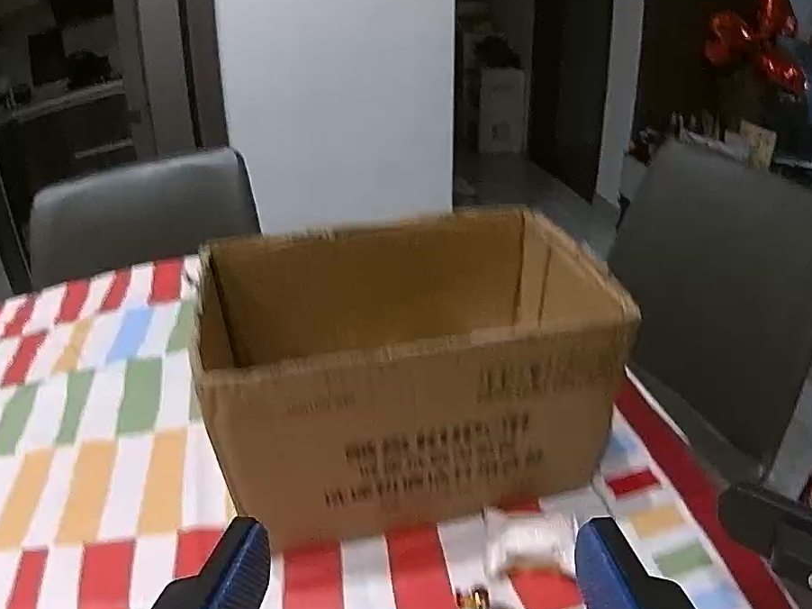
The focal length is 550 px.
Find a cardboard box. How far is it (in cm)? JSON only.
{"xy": [416, 370], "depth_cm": 25.9}
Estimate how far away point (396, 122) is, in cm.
134.3
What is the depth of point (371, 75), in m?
1.241
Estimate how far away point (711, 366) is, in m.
0.736
